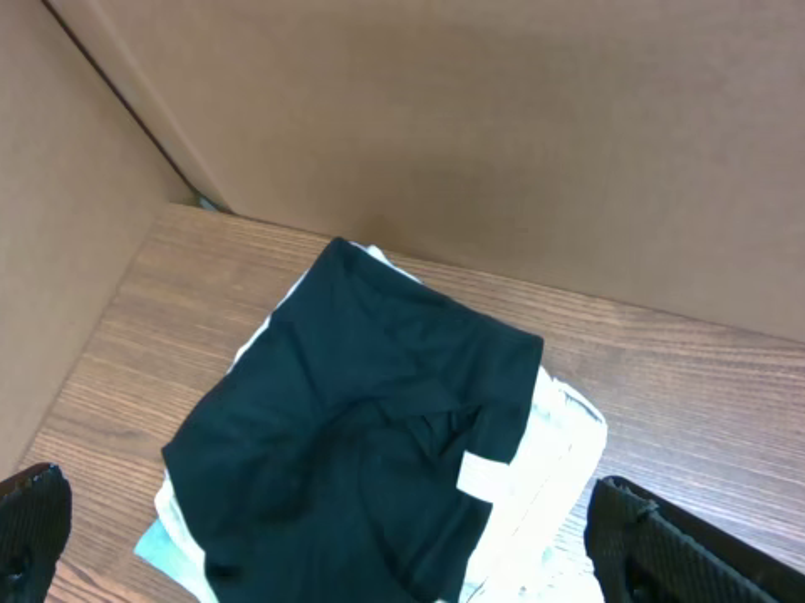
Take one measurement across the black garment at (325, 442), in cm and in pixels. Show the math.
Actual span: about 21.7 cm
Opposite edges: (215, 387), (485, 522)
Span in pixels = sqrt((485 - 215)^2 + (522 - 387)^2) = 302 px
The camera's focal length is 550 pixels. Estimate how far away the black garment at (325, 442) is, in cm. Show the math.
Depth = focal length * actual span / span in pixels = 550 * 21.7 / 302 = 39.5 cm
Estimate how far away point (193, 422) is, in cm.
41.4
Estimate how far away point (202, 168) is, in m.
0.537
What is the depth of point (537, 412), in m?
0.406
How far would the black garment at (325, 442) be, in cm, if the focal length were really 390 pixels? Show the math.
Depth = focal length * actual span / span in pixels = 390 * 21.7 / 302 = 28.0 cm
